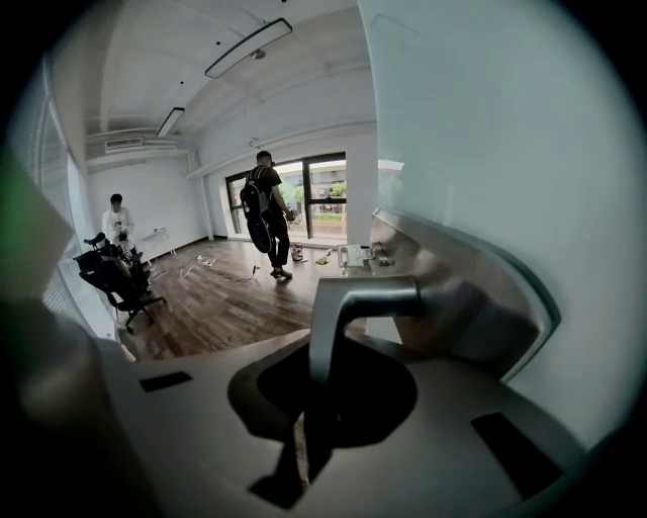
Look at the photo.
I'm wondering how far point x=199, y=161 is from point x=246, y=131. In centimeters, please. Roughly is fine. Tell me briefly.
About 196 centimeters, straight-line.

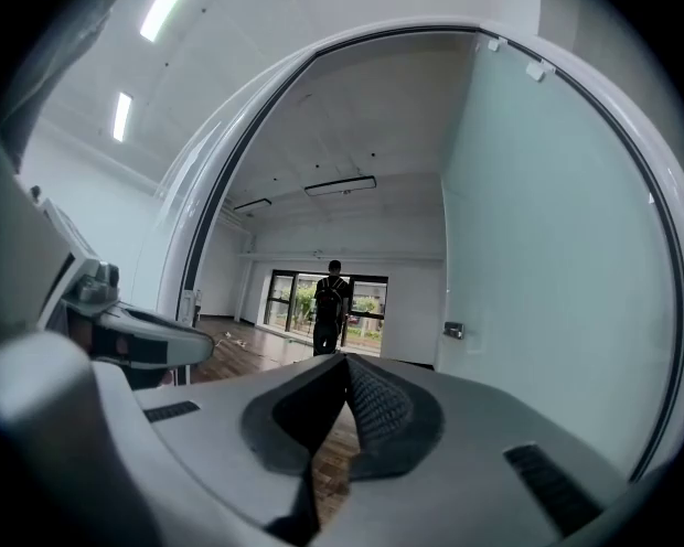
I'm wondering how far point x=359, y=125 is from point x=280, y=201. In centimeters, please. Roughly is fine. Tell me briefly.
About 251 centimeters, straight-line.

